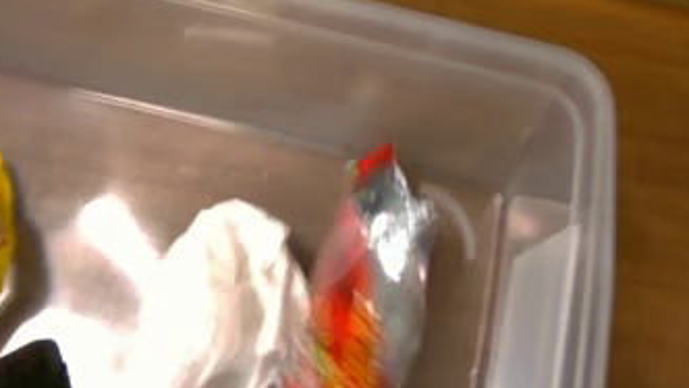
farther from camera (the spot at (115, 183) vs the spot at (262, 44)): the spot at (115, 183)
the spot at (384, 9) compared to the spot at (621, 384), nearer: the spot at (384, 9)
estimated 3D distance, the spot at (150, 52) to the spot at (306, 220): 0.092 m
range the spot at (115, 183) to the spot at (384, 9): 0.147 m
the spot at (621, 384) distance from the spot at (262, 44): 0.193 m
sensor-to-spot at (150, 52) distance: 0.266 m
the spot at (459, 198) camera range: 0.293 m
